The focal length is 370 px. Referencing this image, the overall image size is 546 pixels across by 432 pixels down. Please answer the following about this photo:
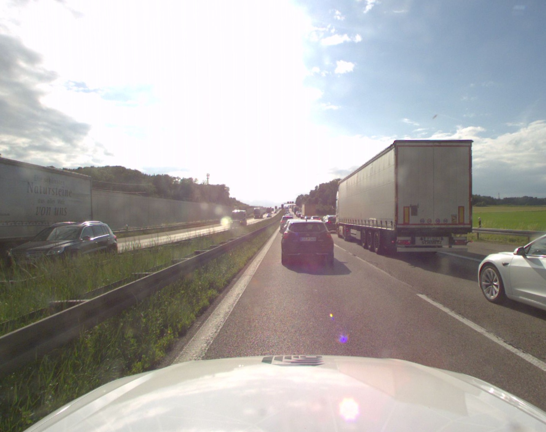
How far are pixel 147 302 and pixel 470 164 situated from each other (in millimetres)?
11116

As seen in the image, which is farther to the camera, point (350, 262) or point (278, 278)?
point (350, 262)

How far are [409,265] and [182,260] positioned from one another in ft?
24.3

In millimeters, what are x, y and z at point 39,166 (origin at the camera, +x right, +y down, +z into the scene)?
(-9548, -2000, 15591)

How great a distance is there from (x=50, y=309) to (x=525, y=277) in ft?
20.6

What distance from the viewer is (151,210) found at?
224 ft

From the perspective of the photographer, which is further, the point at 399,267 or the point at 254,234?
the point at 254,234

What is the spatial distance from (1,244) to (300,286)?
12.0 metres

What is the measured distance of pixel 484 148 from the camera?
38.5 ft

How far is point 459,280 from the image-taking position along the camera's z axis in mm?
8487

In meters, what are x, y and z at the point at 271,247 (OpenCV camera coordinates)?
(-0.03, 1.60, 18.95)

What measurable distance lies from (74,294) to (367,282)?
622cm

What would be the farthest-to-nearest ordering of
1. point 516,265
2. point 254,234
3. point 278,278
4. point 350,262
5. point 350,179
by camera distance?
point 254,234 > point 350,179 > point 350,262 > point 278,278 > point 516,265

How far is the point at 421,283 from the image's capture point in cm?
821

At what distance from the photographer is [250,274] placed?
10.1 m

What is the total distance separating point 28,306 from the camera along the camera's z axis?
3.55m

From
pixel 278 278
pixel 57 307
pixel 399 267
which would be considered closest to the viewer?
pixel 57 307

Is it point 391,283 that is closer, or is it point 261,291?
point 261,291

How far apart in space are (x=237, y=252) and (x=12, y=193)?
8.69m

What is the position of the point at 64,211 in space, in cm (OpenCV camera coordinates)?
(-932, -21, 1706)

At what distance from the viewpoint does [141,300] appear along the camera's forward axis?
211 inches

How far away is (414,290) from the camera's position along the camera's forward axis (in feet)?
24.0

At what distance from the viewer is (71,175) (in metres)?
17.8
